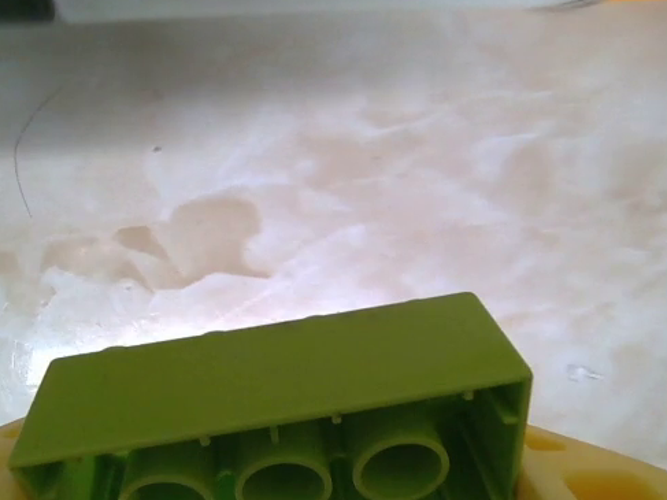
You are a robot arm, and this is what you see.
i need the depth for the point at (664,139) approximately 19 centimetres
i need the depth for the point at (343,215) approximately 16 centimetres
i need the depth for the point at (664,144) approximately 19 centimetres
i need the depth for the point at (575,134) approximately 18 centimetres
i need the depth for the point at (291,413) approximately 6 centimetres
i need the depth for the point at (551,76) approximately 17 centimetres
